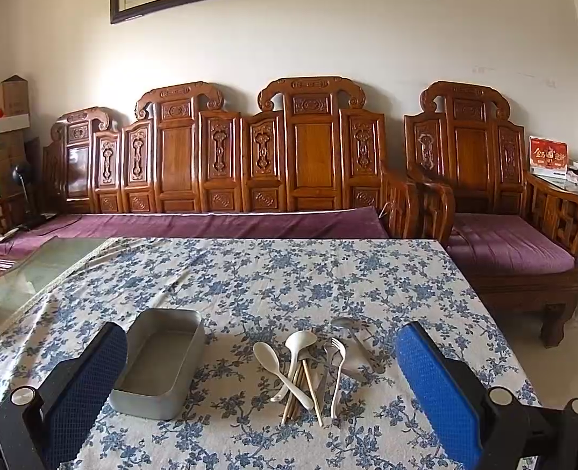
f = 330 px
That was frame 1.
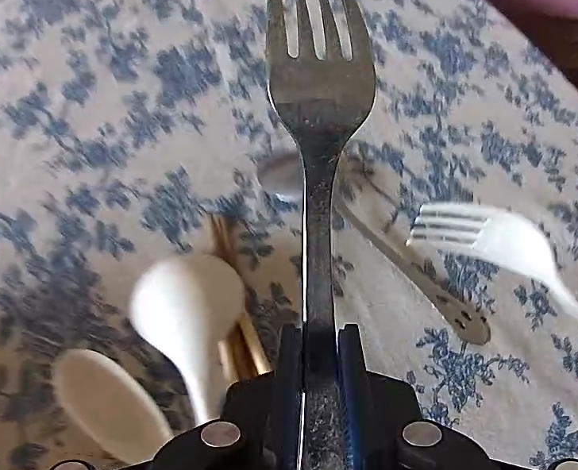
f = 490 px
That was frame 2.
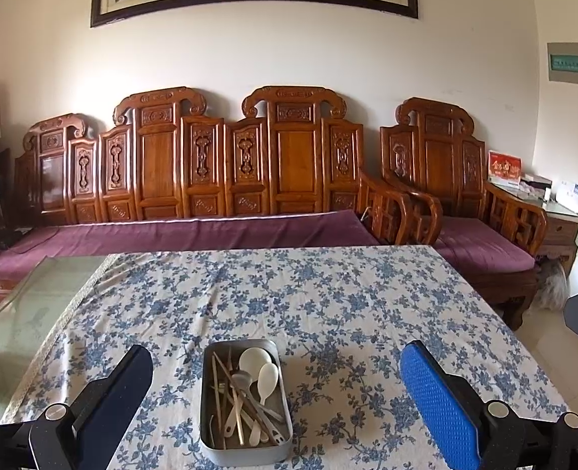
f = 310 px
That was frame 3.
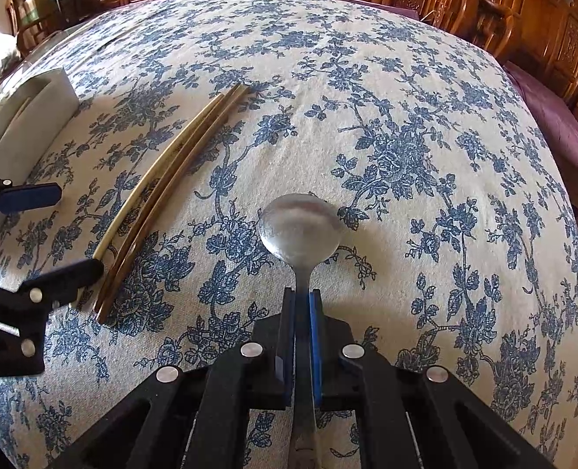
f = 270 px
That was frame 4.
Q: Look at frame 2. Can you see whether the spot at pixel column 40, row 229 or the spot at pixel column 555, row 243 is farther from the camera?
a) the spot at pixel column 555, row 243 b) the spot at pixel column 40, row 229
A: a)
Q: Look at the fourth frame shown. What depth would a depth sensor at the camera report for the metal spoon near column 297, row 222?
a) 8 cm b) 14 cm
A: b)
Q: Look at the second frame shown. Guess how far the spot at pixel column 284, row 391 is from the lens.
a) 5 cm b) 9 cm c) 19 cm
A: b)
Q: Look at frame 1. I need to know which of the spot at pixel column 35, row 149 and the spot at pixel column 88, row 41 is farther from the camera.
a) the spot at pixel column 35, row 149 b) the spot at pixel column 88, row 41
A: a)
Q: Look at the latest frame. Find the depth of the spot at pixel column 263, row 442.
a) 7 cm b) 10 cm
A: b)
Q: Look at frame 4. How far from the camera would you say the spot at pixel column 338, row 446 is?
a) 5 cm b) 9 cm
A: b)
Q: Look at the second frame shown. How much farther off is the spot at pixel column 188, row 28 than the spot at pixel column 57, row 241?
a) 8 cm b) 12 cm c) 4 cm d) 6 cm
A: b)
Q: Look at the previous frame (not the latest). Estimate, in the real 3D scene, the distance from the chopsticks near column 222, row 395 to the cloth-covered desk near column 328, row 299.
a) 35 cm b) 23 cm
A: a)
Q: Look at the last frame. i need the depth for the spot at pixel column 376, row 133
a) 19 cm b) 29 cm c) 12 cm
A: a)
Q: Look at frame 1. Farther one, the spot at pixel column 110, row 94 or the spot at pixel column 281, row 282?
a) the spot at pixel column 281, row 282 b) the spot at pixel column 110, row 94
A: b)
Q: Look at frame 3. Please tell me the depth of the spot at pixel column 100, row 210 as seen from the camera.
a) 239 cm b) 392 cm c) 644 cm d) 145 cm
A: d)
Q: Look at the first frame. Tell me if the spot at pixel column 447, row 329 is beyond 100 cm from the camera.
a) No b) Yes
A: a)
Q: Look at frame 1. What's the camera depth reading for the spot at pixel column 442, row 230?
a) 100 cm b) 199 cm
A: a)
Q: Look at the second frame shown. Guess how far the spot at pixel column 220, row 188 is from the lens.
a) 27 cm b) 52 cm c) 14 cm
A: a)
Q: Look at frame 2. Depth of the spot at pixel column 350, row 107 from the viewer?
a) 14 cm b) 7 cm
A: a)
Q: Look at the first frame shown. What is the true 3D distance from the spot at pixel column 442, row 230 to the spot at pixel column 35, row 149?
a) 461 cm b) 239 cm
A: b)
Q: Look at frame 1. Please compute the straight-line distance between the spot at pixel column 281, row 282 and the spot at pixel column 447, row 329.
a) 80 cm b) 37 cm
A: b)
